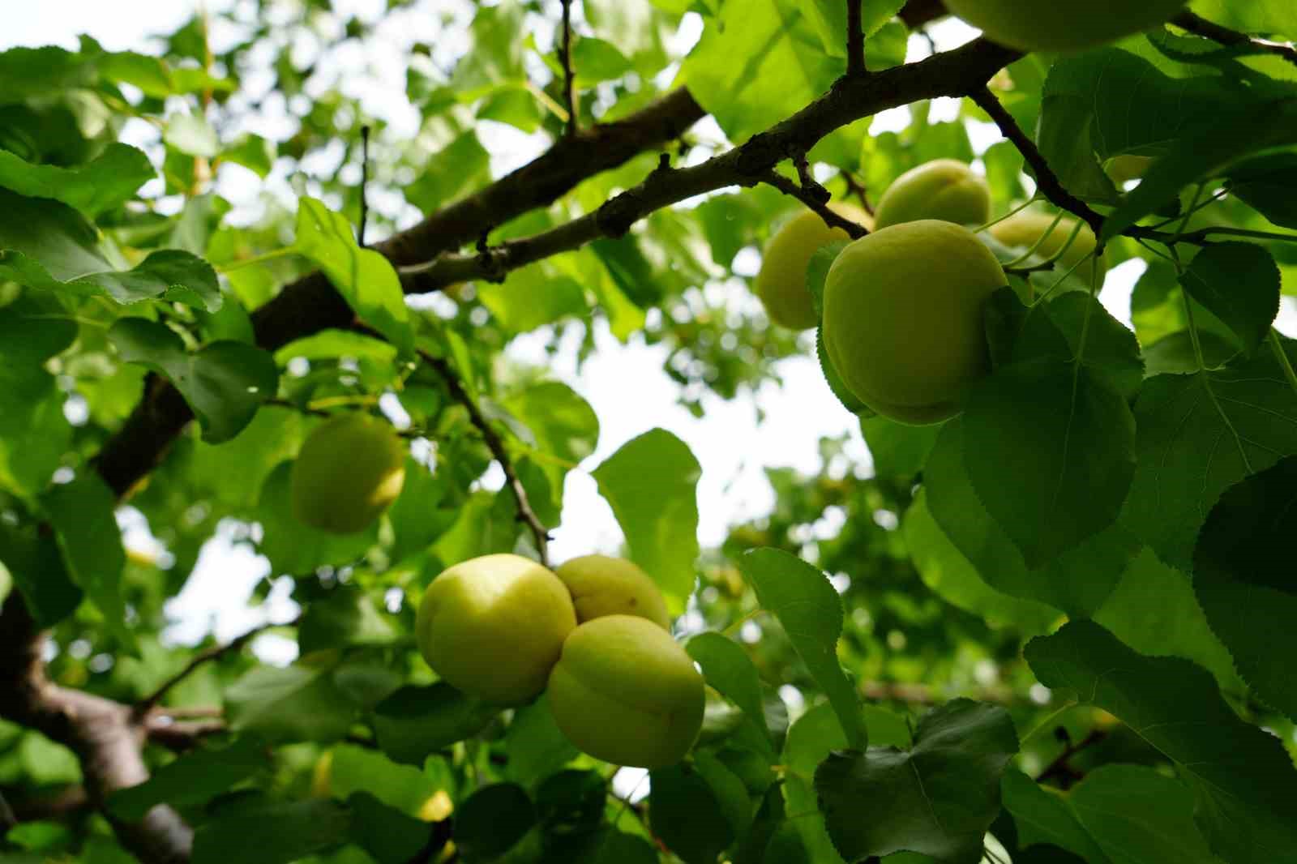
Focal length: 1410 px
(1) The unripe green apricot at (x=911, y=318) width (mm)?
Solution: Approximately 46 millimeters.
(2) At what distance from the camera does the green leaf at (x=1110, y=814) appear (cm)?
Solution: 38 centimeters from the camera.
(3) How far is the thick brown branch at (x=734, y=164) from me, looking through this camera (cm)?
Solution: It's about 35 centimeters away.
